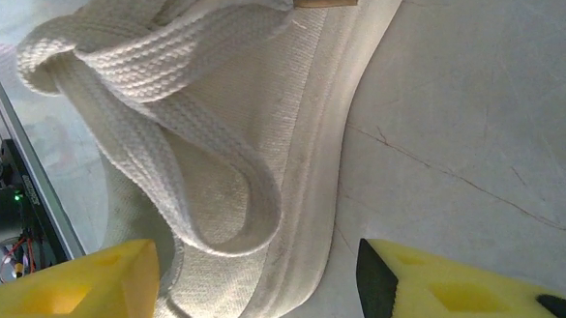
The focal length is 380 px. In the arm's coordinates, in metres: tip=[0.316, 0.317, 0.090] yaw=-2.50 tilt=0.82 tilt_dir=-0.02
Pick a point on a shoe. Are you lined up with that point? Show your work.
Shoe: pixel (238, 151)
Going straight down, the gripper lands at: (383, 202)
Gap right in the picture: about -0.017 m
Gap up in the picture: about 0.024 m
Picture right, in the arm's axes = (cos(yaw), sin(yaw)) = (cos(-2.50), sin(-2.50)) = (-0.801, -0.598)
Picture up, in the arm's axes = (-sin(yaw), cos(yaw)) = (0.598, -0.801)
Move = gap right * picture right + gap up * picture up = -0.017 * (-0.801, -0.598) + 0.024 * (0.598, -0.801) = (0.028, -0.009) m
Goal = tip + move = (0.316, 0.317) + (0.028, -0.009) = (0.344, 0.308) m
Distance to move = sqrt(0.028^2 + (-0.009)^2) = 0.029 m
Lined up (within 0.02 m)? 0.029 >= 0.02, so no
